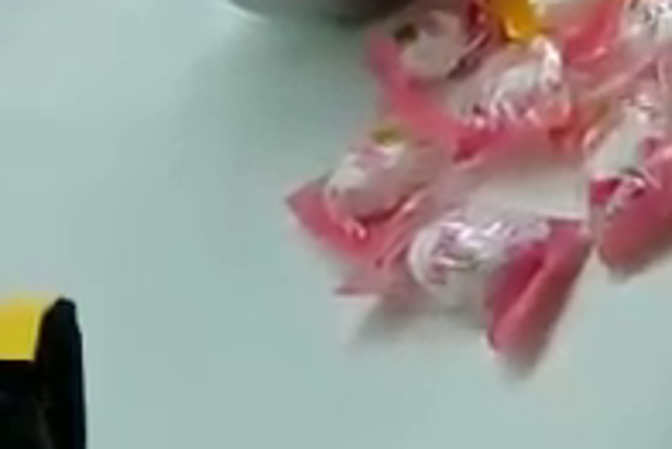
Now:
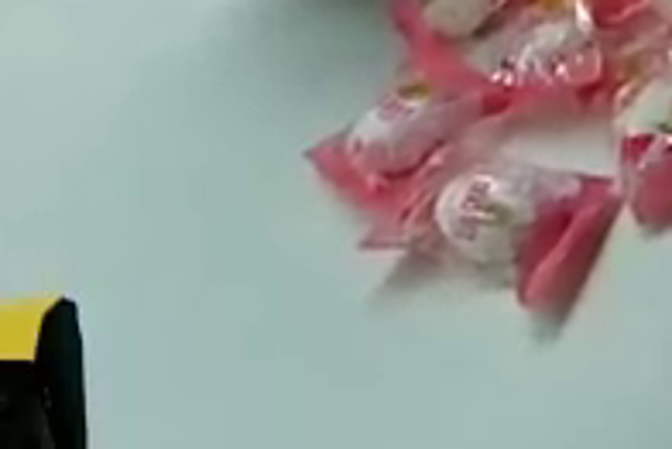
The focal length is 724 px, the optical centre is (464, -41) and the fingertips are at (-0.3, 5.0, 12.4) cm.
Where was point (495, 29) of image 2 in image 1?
[468, 72]
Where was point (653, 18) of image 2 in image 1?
[623, 58]
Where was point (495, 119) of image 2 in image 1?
[467, 165]
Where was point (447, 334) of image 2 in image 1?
[424, 377]
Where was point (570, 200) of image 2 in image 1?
[540, 244]
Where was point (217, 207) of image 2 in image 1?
[203, 253]
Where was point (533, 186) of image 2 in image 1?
[503, 231]
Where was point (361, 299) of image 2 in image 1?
[339, 345]
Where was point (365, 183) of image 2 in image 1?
[342, 229]
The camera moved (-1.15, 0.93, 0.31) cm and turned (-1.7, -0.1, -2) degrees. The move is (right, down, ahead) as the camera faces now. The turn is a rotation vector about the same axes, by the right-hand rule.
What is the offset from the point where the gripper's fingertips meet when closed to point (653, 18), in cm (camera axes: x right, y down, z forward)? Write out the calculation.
In image 1: (623, 58)
Lens distortion: small
With the camera's turn undone = (623, 58) rotated by (1.7, 0.1, 2) degrees = (621, 42)
Disparity in x = 621 − 653 = -32 px
Pixels from centre = 621 − 464 = 157 px
Depth = (focal length × move right − pixels from centre × move ahead) / disparity = (724 × (-1.15) − 157 × 0.31) / (-32) = (-832.6 − 48.67) / (-32) = -881.27 / (-32) = 27.5 cm
Right of the camera ≈ 7.4 cm
Down from the camera ≈ 2.3 cm
Offset = (right, down, depth) − fingertips = (7.4, 2.3, 27.5) − (-0.3, 5.0, 12.4) = (7.7, -2.7, 15.1) cm
Between the fingers? no
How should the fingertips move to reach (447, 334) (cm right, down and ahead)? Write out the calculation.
In image 1: (424, 377)
Lens distortion: too large to triangulate
Depth ≈ 19.8 cm
Right of the camera ≈ -0.5 cm
Down from the camera ≈ 11.3 cm
Offset = (right, down, depth) − fingertips = (-0.5, 11.3, 19.8) − (-0.3, 5.0, 12.4) = (-0.2, 6.3, 7.4) cm
Between the fingers? no
